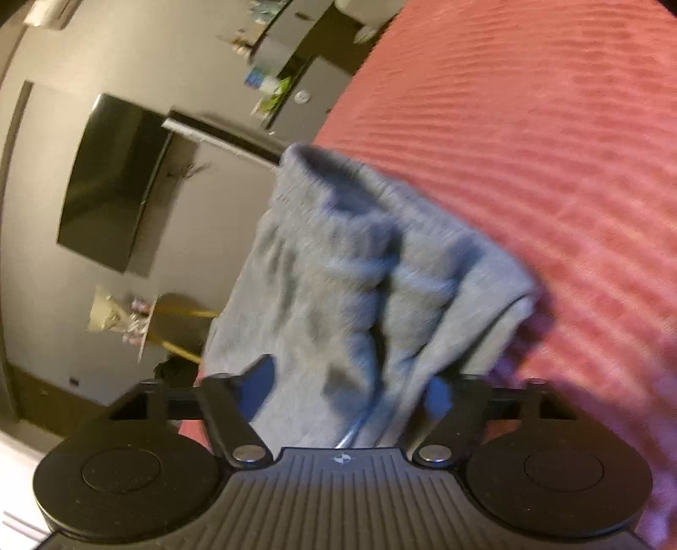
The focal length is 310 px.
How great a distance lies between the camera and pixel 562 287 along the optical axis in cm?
11.2

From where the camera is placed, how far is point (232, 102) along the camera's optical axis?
1374mm

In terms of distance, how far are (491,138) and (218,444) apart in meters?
0.207

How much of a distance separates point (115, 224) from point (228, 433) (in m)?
1.971

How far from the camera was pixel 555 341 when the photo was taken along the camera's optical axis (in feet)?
0.358

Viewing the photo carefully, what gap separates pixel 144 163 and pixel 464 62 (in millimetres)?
1747

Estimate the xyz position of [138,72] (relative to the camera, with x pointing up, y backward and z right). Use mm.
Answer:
(1141, -1119, -1091)

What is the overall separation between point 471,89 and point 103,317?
6.757 feet

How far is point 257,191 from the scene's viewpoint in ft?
5.753

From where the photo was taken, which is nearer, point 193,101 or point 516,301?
point 516,301

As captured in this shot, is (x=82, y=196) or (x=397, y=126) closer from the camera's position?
(x=397, y=126)

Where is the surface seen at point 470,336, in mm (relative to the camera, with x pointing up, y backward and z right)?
(-17, -106, 45)

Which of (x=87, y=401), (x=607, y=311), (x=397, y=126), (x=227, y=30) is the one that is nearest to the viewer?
(x=607, y=311)

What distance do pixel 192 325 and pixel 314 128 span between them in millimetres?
1497

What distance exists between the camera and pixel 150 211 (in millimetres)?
1598

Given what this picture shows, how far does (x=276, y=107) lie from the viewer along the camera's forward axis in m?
1.209

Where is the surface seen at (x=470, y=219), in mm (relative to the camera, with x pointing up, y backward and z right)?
(38, -166, 72)

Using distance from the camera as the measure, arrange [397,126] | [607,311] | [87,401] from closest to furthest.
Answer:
[607,311], [397,126], [87,401]

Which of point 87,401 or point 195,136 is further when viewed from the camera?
point 87,401

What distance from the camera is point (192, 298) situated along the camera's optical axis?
76.41 inches

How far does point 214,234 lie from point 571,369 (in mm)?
1947

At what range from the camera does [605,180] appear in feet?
0.325

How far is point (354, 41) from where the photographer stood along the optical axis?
3.659 ft
